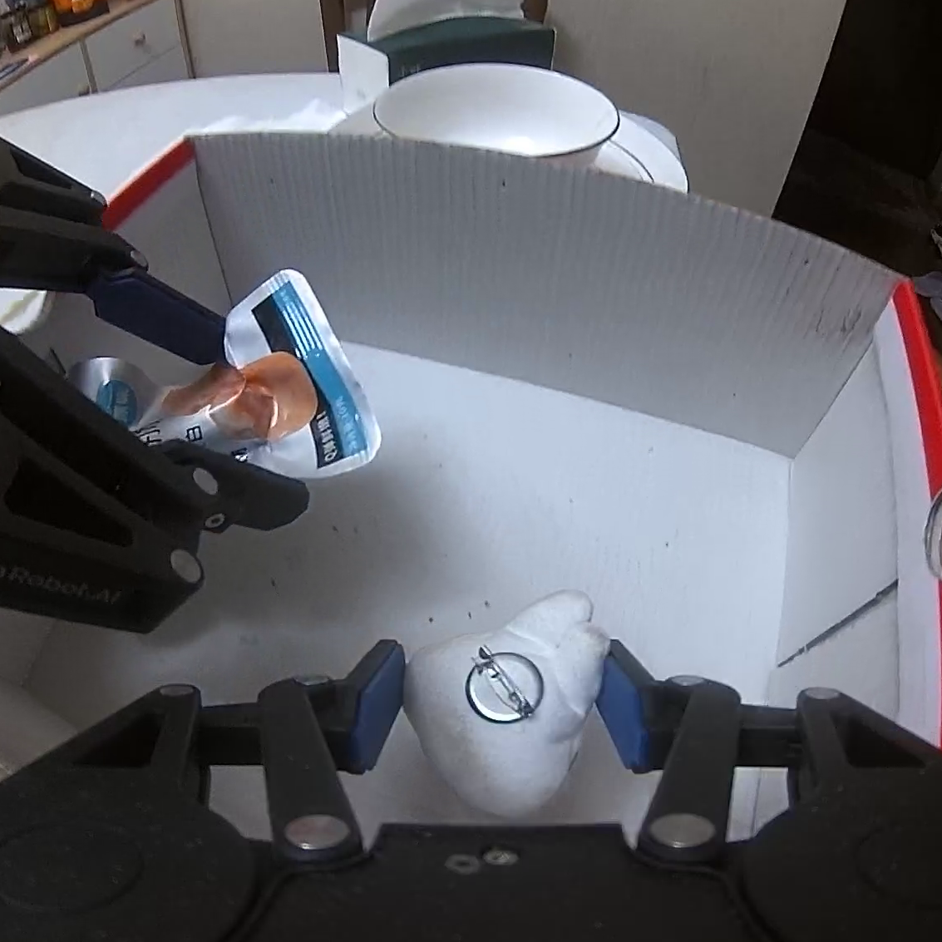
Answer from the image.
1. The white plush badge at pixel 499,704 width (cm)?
Approximately 4.4 cm
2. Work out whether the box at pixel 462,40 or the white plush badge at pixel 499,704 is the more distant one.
The box
